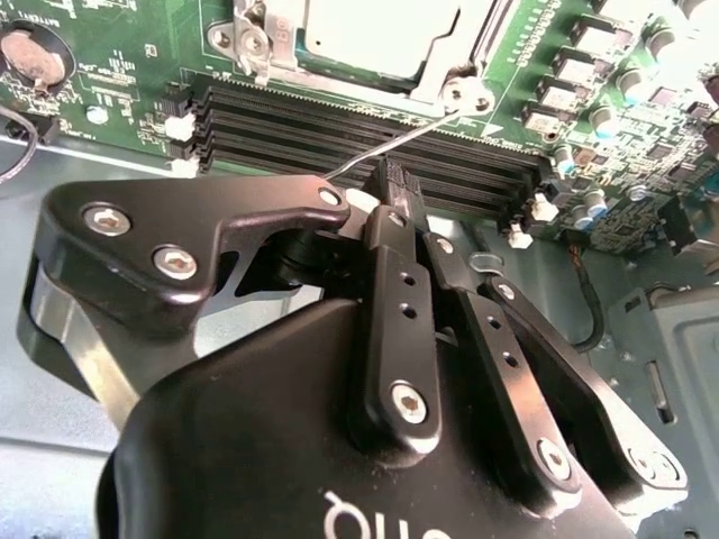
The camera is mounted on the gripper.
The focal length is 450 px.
How far into the scene is the surface at [425, 191], counting from the camera? -> 201 millimetres from the camera.
When you look at this photo, can you tell me which of the two, the surface at [19, 151] or the surface at [303, 40], is positioned farther away from the camera that took it? -> The surface at [19, 151] is further away.
The surface at [61, 165] farther than the surface at [357, 347] by? -> Roughly 107 millimetres farther from the camera.
The surface at [61, 165] is how far from the surface at [303, 40]? -> Best guess: 121 millimetres.
Say the depth of the surface at [99, 240]. -> Depth: 70 millimetres.
Compute the depth of the surface at [165, 285] in camera coordinates. -> It's 70 millimetres away.
